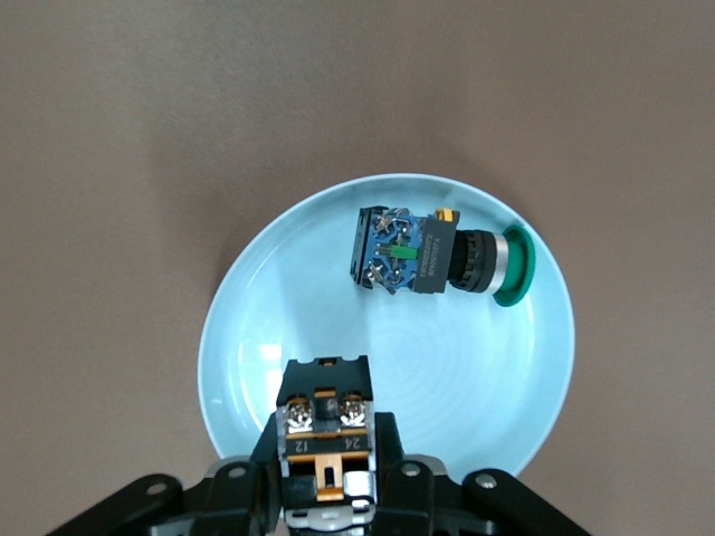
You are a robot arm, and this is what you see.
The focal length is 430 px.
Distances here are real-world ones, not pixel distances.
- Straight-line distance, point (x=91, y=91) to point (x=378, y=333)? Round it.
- 17 centimeters
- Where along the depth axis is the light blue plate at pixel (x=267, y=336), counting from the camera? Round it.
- 21 centimeters
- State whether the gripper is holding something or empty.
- holding something
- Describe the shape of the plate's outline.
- The plate is round, with a smooth circular rim.
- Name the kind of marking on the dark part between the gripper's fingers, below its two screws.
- printed numbers
